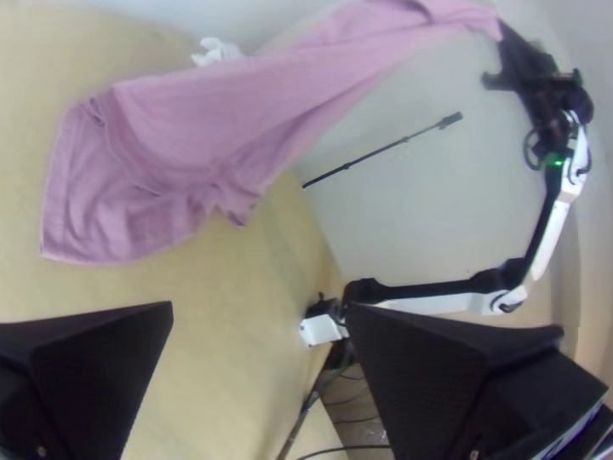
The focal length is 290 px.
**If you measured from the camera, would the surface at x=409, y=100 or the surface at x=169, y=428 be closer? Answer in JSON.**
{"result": "surface at x=169, y=428"}

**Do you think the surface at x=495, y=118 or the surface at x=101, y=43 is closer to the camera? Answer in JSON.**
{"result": "surface at x=101, y=43"}

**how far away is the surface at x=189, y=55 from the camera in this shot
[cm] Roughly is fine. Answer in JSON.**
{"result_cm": 50}

